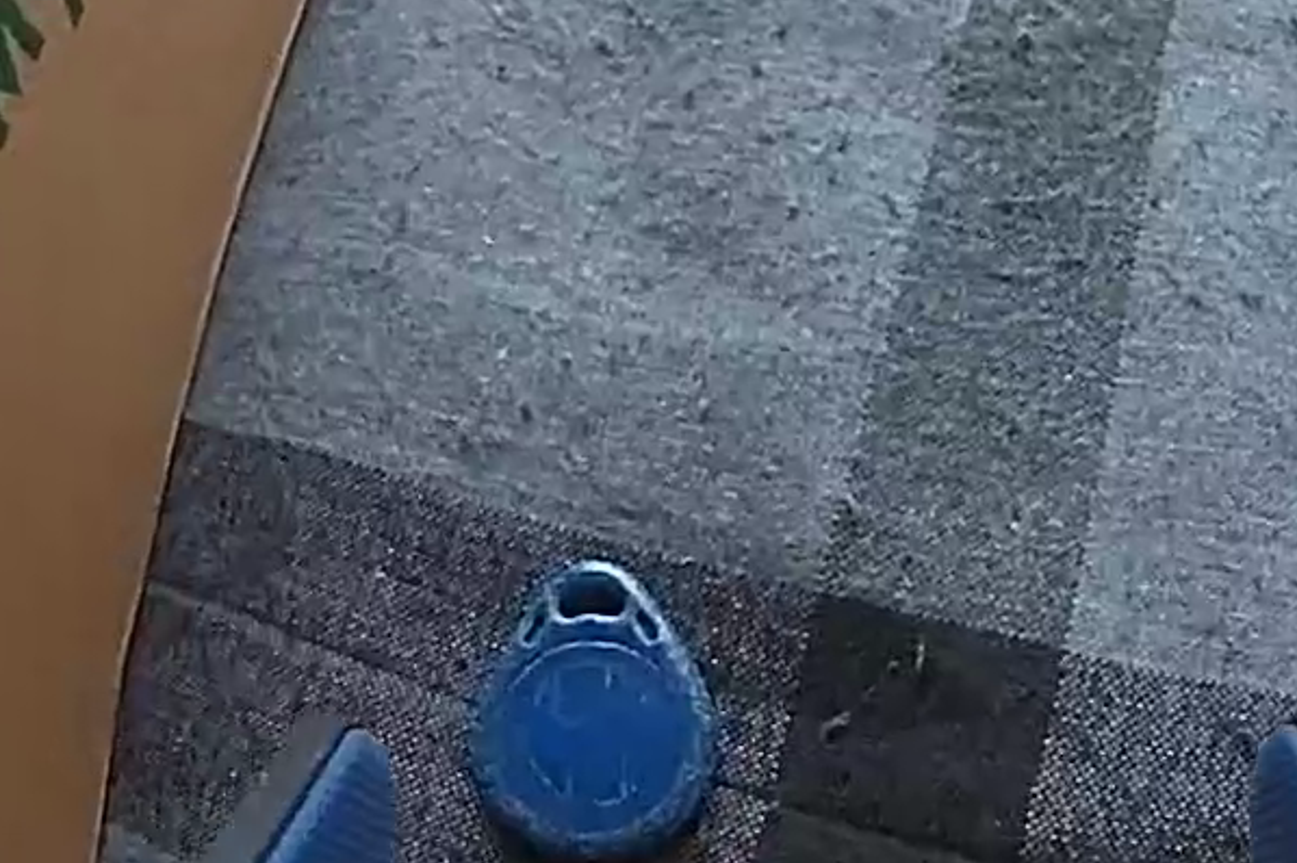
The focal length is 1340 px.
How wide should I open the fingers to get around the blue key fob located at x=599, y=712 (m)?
0.027
